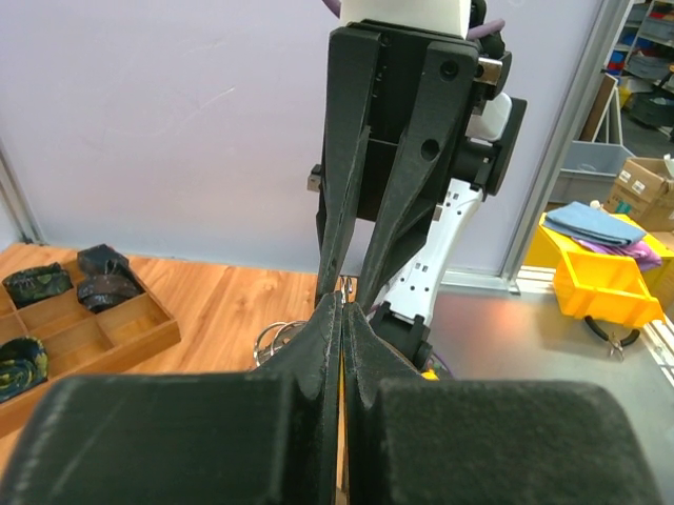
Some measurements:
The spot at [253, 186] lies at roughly 31.1 in from the camera.
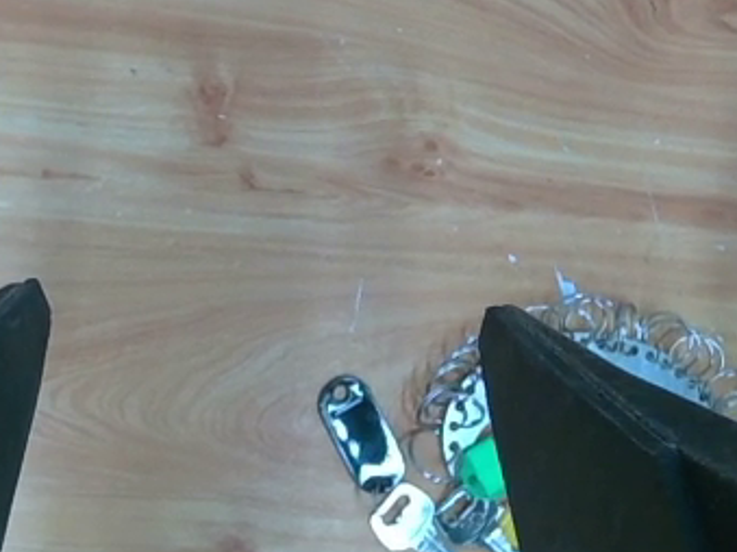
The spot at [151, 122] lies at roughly 12.4 in from the camera.
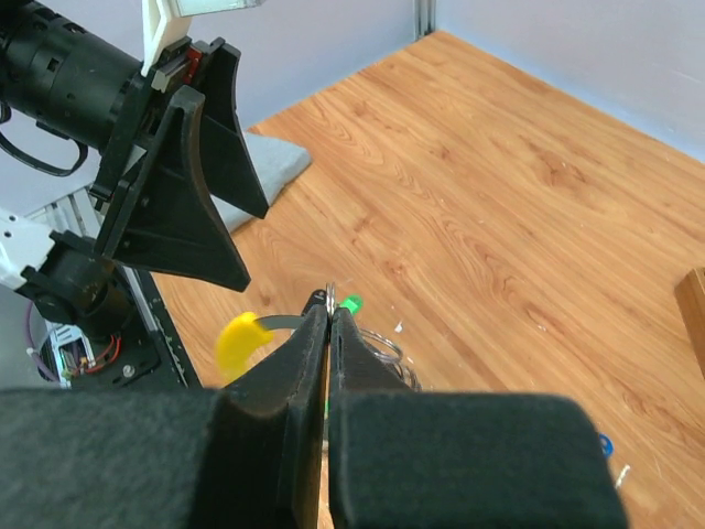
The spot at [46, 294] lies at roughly 17.4 in from the camera.
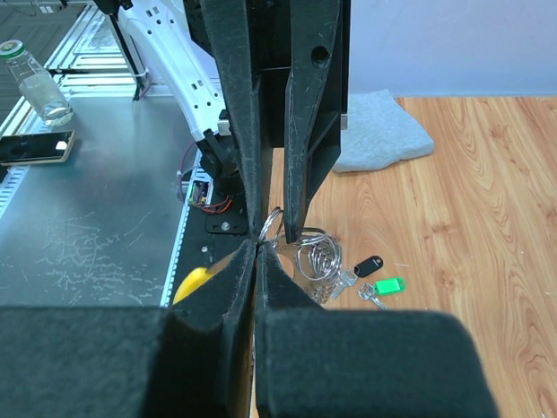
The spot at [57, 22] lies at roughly 41.8 in from the camera.
